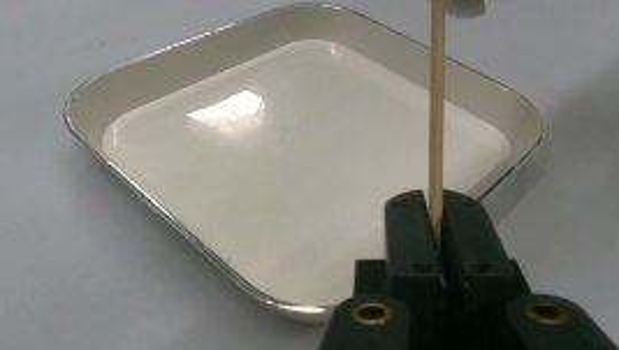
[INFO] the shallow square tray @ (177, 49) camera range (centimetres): 23.4
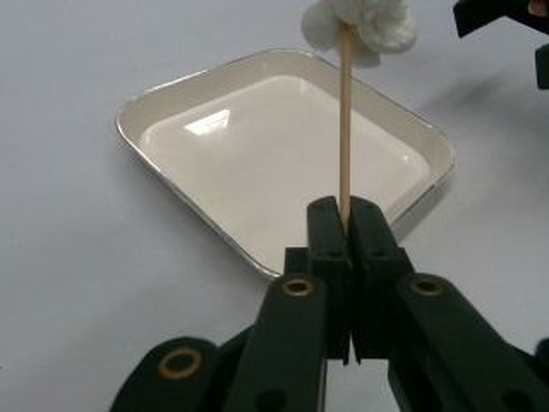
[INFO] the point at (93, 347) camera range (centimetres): 13.8
